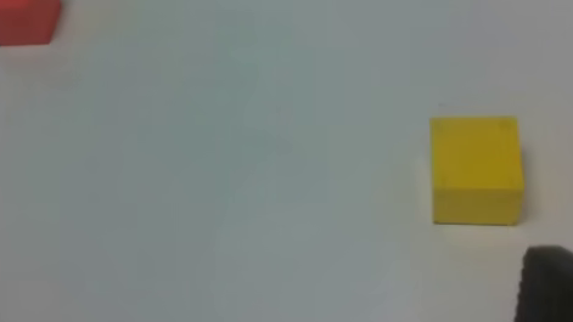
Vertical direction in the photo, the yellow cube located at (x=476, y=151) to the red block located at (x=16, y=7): up.
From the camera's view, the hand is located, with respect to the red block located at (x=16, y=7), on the right.
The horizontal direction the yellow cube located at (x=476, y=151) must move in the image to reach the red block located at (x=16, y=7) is left.
